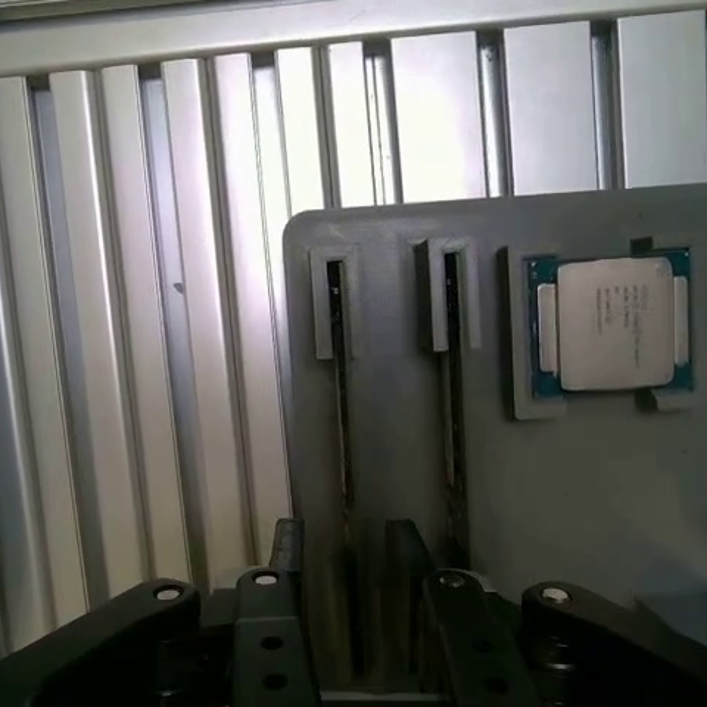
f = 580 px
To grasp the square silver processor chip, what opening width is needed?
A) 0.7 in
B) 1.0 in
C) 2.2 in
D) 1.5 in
D) 1.5 in
